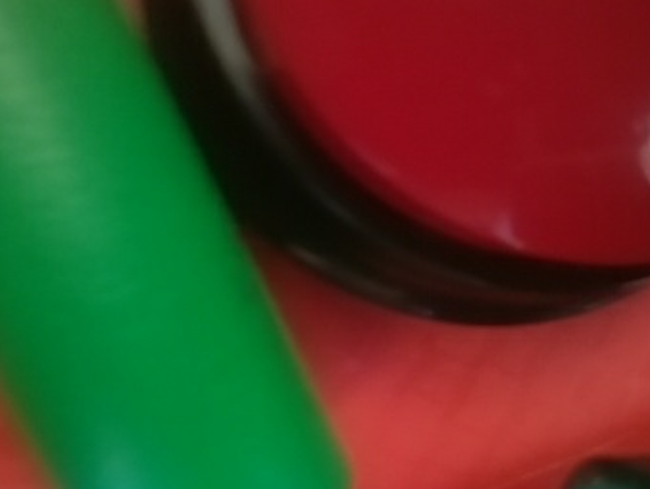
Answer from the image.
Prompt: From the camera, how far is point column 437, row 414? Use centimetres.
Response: 8.7cm

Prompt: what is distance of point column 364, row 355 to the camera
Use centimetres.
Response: 8.5cm

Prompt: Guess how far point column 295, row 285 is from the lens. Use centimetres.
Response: 8.4cm

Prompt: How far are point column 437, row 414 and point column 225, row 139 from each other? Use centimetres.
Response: 4.8cm

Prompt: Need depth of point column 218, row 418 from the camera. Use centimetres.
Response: 5.7cm

